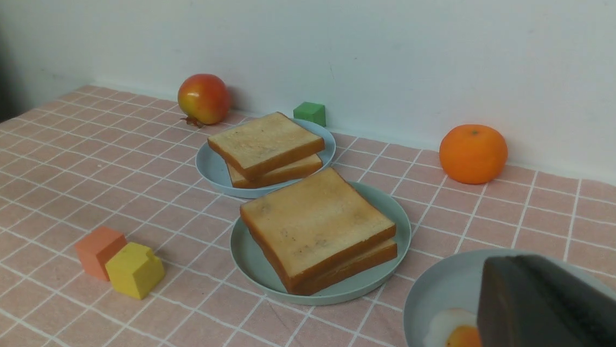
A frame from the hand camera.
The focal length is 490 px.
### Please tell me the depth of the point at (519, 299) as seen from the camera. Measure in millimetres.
87 millimetres

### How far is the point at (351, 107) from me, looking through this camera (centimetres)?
68.5 centimetres

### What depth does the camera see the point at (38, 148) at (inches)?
30.0 inches

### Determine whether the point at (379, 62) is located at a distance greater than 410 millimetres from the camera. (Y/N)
Y

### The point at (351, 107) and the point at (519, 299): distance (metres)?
0.609 metres

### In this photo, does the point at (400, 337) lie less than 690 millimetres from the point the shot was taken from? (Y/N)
Y

